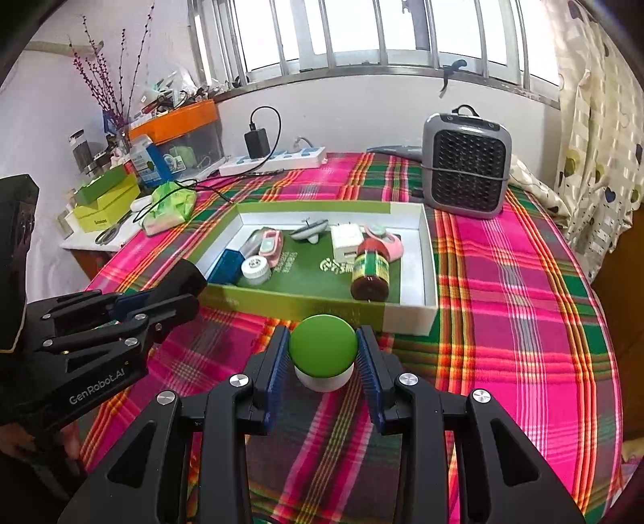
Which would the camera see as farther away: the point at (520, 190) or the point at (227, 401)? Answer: point at (520, 190)
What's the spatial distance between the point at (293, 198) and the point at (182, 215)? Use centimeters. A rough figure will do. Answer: 20
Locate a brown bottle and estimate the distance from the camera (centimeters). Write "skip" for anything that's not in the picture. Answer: (369, 272), 19 centimeters
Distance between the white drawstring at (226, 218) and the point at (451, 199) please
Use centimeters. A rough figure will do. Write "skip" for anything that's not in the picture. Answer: skip
